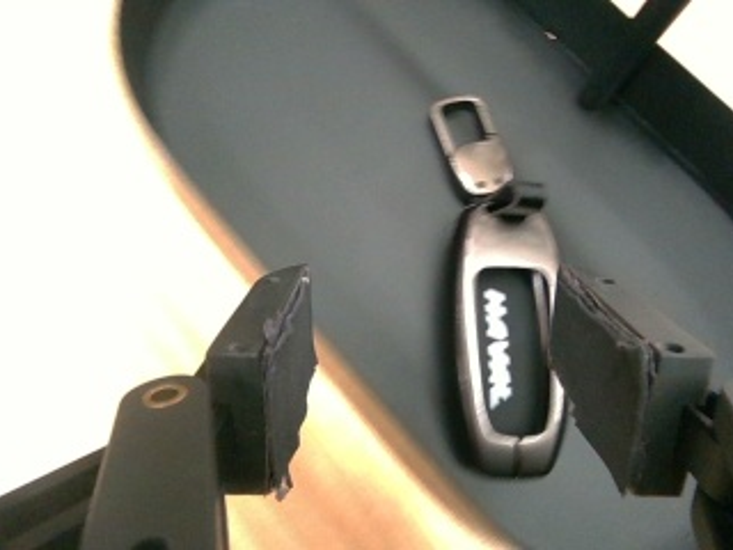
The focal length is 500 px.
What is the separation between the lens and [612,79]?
0.594 ft

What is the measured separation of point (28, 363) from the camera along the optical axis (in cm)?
16.6

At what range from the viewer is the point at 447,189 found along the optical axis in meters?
0.186

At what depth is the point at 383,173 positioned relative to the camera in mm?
187

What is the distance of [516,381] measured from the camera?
0.156 metres

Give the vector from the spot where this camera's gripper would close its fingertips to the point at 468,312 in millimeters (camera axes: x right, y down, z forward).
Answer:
(19, 6, 50)

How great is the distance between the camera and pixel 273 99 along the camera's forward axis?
0.636 feet

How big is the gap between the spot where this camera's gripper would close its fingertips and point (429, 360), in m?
0.063

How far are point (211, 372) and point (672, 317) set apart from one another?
0.169 metres

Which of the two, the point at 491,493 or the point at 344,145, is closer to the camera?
the point at 491,493

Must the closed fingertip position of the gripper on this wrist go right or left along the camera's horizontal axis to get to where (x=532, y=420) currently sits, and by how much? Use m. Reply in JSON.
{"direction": "right", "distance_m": 0.038}

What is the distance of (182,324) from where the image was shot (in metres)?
0.171

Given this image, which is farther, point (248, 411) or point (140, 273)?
point (140, 273)

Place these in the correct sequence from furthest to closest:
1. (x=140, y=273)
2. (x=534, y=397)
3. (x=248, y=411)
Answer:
(x=140, y=273) > (x=534, y=397) > (x=248, y=411)

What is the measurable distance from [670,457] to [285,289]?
2.60 inches

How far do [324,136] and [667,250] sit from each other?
0.449 feet

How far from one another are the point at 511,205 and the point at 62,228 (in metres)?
0.155

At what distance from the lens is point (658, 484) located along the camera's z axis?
0.071 meters

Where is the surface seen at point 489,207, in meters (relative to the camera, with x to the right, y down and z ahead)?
(0.043, -0.024, 0.172)

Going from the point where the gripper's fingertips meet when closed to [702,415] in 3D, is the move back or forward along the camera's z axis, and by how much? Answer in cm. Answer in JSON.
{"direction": "back", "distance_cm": 4.6}

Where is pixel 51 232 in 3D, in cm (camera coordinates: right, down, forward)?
(-10.9, -1.5, 17.8)

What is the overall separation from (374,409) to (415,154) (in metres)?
0.095

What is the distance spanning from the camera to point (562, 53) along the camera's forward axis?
20.2 cm

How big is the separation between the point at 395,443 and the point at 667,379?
109 mm

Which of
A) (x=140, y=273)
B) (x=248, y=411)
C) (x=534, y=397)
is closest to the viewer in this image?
(x=248, y=411)

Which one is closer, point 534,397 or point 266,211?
point 534,397

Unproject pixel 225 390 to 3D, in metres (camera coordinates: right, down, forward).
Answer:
(-0.019, 0.016, 0.070)
